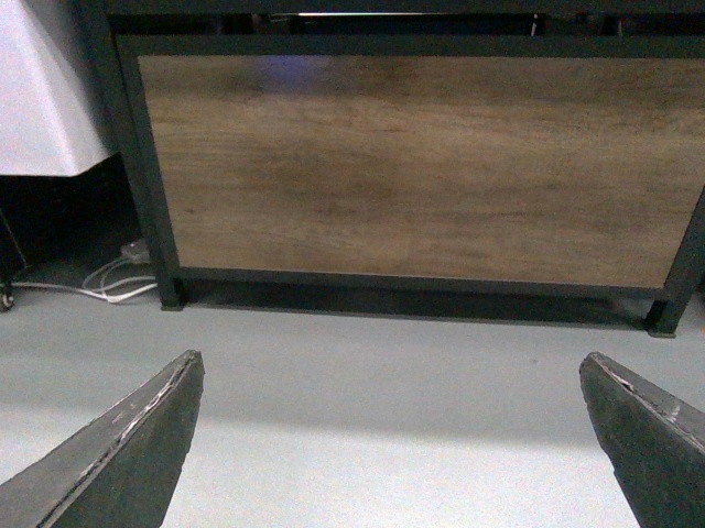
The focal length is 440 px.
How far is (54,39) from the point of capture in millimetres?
697

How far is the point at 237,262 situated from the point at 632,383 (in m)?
0.853

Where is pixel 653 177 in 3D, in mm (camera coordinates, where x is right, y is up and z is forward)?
(507, 155, 731)

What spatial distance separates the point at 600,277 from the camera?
0.839 metres

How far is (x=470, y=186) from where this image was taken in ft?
2.511

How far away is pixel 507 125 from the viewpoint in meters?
0.707

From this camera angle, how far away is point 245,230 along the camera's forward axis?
0.850 m

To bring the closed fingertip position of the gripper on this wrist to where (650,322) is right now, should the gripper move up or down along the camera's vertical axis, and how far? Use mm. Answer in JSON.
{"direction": "down", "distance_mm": 90}

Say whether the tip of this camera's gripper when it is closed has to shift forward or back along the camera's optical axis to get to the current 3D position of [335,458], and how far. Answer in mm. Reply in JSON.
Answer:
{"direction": "forward", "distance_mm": 568}

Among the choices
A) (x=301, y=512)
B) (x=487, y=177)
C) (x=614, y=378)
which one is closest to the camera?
(x=614, y=378)

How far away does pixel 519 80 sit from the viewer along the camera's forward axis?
0.671 meters

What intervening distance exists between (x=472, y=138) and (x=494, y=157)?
52 mm

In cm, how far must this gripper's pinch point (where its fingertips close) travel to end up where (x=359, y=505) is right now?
59.0

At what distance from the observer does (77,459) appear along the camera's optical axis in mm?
66

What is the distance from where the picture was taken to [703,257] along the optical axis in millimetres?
805

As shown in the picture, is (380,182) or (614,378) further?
(380,182)

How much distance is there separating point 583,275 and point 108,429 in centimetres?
90.6

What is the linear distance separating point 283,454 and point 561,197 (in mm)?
634

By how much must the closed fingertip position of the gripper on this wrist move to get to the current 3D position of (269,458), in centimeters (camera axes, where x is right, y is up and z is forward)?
(-13.5, -26.6, 56.7)

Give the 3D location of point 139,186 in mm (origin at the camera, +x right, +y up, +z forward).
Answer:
(-398, 155, 815)

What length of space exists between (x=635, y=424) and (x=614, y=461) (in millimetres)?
12

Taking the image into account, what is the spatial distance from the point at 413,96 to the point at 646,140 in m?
0.386

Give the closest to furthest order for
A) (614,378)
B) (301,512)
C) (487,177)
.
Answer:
(614,378)
(301,512)
(487,177)

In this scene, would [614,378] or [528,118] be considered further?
[528,118]

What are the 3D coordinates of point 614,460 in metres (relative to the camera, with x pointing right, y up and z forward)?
(0.054, -0.039, 0.089)

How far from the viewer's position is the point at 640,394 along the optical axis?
0.269ft

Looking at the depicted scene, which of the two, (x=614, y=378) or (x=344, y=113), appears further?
(x=344, y=113)
